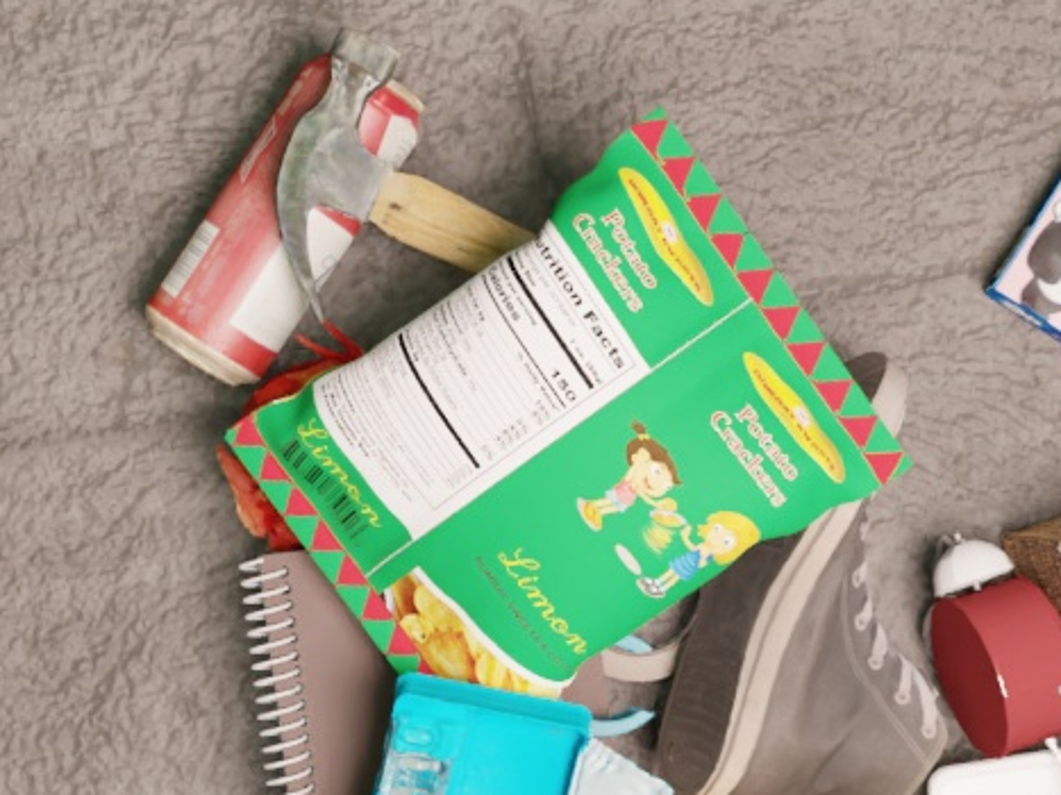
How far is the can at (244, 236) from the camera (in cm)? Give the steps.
Edge pixels: (395, 53), (190, 364)
Physical size ≈ 18.5 cm
Size in pixels = √((395 − 190)² + (364 − 53)²) = 372 px
Focal length ≈ 2080 px
Distance from the camera = focal length × physical size ÷ size in pixels = 2080 × 18.5 ÷ 372 = 103.4 cm
